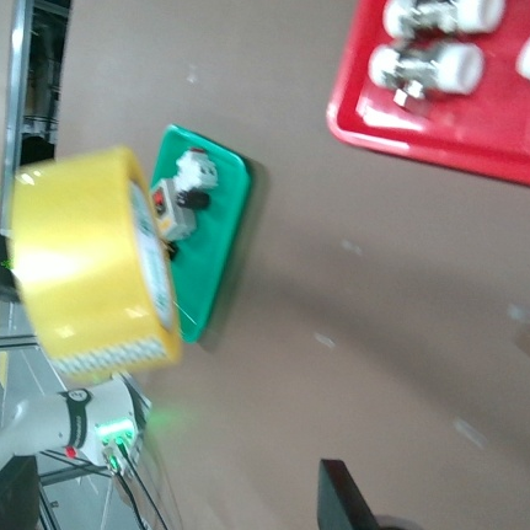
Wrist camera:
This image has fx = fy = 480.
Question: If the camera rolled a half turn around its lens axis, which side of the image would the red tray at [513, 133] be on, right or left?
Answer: Left.

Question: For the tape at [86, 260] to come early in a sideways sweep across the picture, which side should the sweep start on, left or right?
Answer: Left.

